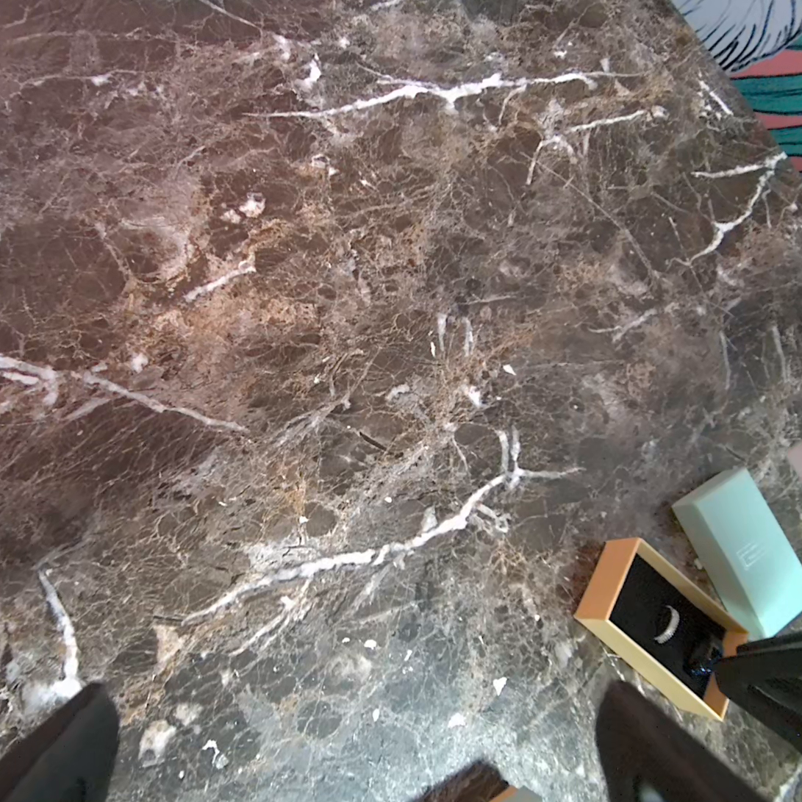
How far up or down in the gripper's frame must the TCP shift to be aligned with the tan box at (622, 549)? down by 89 millimeters
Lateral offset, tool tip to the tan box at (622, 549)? right by 148 millimeters
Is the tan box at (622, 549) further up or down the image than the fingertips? up
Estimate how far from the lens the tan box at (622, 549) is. about 270 millimeters
